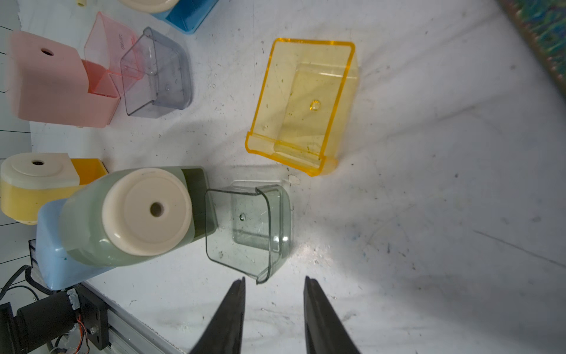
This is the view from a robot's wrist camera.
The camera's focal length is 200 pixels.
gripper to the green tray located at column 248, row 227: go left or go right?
left
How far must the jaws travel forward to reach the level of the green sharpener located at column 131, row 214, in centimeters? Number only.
2.6
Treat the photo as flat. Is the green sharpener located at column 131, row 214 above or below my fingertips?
above
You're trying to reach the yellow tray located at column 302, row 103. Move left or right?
right
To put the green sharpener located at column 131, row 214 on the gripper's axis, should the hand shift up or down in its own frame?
up
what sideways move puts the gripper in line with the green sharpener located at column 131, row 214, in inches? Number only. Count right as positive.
-3.2
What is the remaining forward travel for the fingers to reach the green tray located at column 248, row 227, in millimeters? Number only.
65
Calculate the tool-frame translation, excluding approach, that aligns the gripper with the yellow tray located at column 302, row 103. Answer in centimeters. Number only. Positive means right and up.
1.7, 6.9
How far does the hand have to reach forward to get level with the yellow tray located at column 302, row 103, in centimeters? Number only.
7.7
